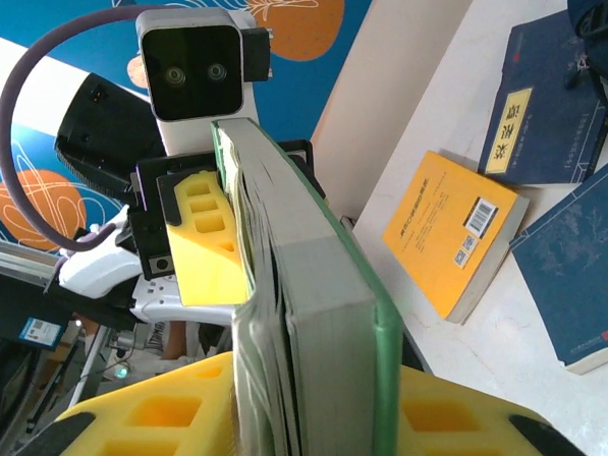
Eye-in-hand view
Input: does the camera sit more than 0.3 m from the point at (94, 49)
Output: Yes.
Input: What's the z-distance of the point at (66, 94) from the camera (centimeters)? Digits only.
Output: 64.4
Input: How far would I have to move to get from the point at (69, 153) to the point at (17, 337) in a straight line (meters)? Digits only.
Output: 0.765
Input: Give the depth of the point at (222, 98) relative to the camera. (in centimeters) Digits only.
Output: 18.6
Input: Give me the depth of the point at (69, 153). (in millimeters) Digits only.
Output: 241
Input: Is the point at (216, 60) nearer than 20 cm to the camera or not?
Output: Yes.
